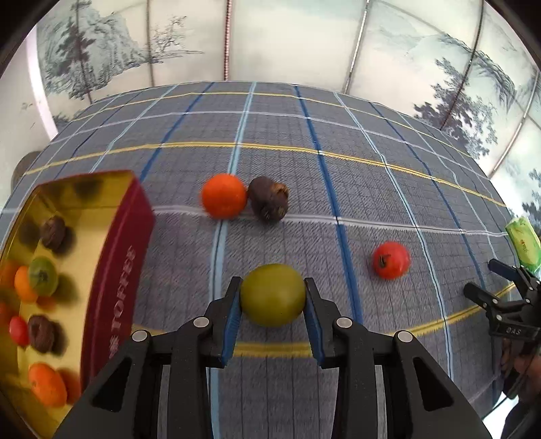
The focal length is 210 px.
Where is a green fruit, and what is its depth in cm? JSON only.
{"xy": [272, 294], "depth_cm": 9.5}
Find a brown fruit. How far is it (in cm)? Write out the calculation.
Position in the image: (269, 198)
Edges: (249, 200), (288, 200)
Apparent span = 288 - 249 = 39 px
Real span ≈ 3.0 cm
Depth = focal length * real span / apparent span = 210 * 3.0 / 39 = 16.2 cm
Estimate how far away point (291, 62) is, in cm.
60.8
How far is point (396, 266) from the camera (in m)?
0.136
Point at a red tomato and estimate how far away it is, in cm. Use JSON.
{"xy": [391, 260], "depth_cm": 13.8}
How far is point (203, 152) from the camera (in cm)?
22.6
